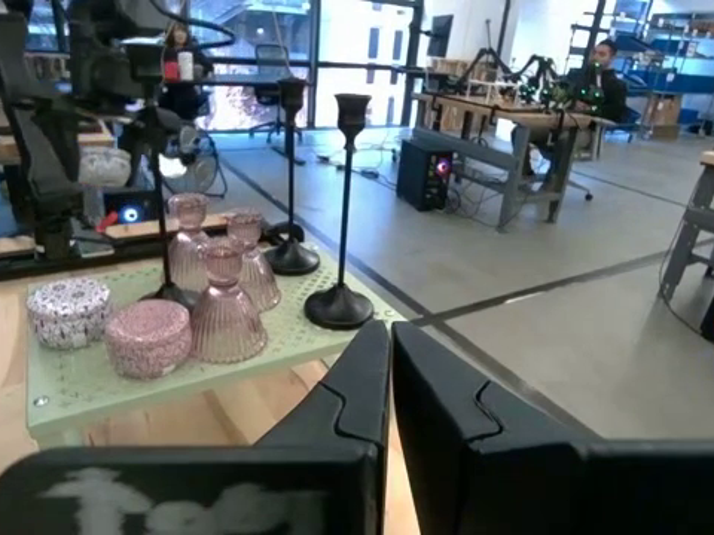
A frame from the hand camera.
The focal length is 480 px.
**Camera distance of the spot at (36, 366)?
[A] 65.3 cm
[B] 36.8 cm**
[B] 36.8 cm

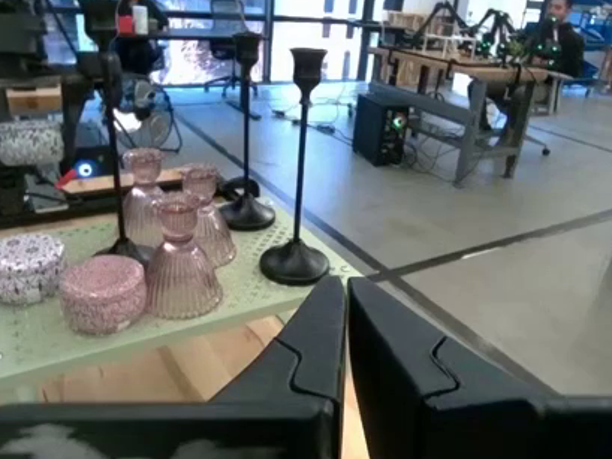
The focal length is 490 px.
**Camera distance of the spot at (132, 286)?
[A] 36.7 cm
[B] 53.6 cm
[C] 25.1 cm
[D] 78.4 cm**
[A] 36.7 cm

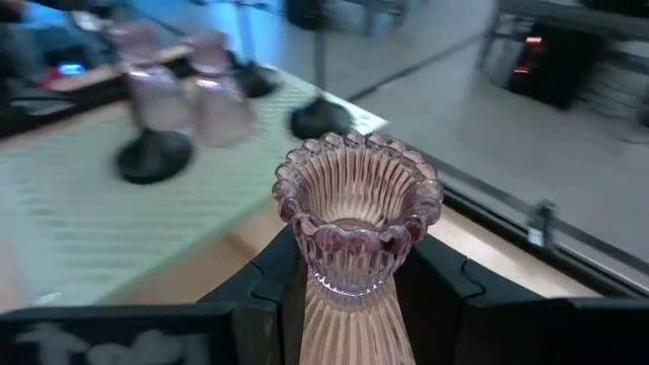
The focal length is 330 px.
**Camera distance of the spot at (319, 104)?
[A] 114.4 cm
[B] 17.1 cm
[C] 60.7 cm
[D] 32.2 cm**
[D] 32.2 cm

